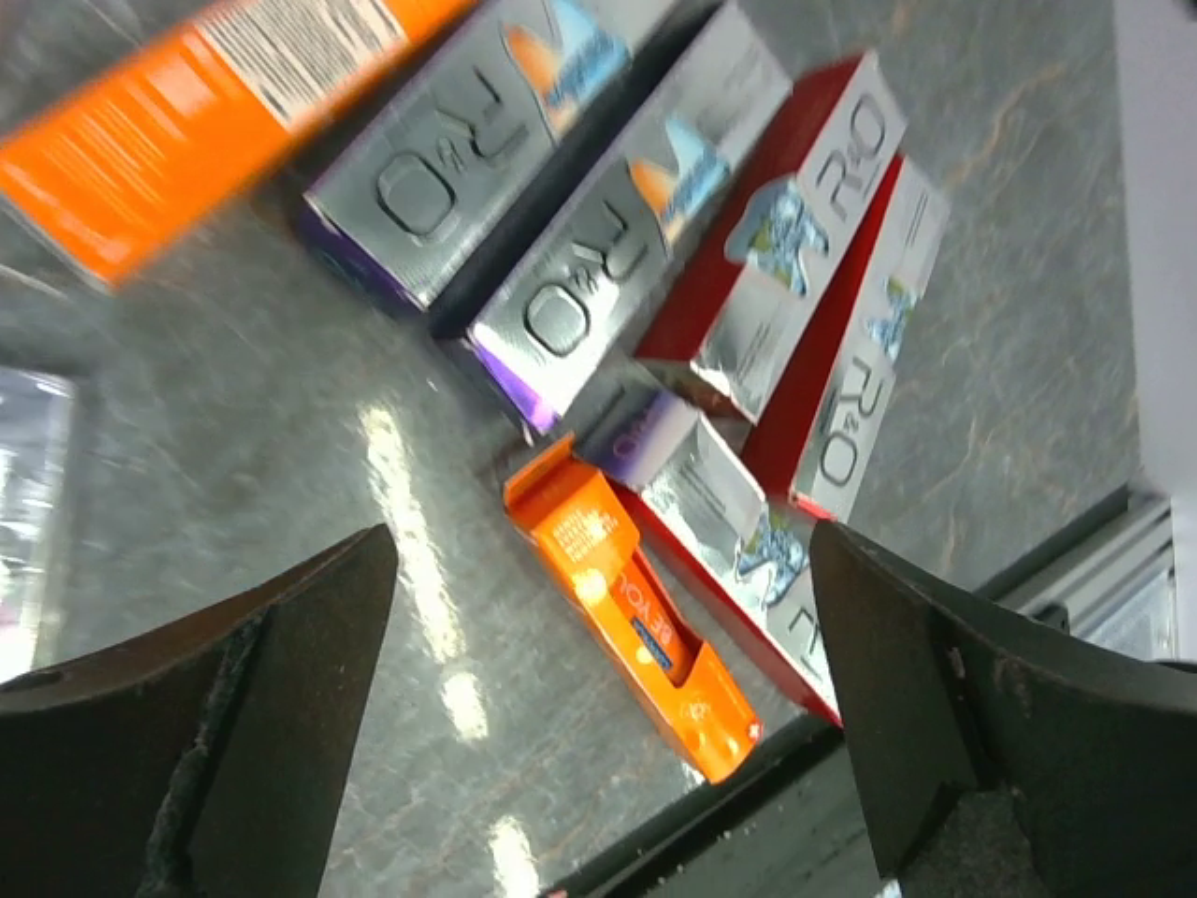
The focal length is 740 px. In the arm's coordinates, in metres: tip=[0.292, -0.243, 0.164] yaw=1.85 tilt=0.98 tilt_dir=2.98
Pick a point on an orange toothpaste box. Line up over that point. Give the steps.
Orange toothpaste box: pixel (563, 506)
Going straight down, the gripper lands at: (390, 492)
Gap right in the picture ≈ 0.057 m
Gap up in the picture ≈ -0.007 m
Picture right, in the arm's axes = (cos(yaw), sin(yaw)) = (cos(1.85), sin(1.85)) = (-0.276, 0.961)
Picture up, in the arm's axes = (-sin(yaw), cos(yaw)) = (-0.961, -0.276)
Move = gap right × picture right + gap up × picture up = 0.057 × (-0.276, 0.961) + (-0.007) × (-0.961, -0.276) = (-0.009, 0.057) m
Target = tip + move = (0.292, -0.243) + (-0.009, 0.057) = (0.283, -0.186) m
Length of the move = √((-0.009)² + 0.057²) = 0.058 m
Lined up already (within 0.02 m)? 0.058 ≥ 0.02, so no
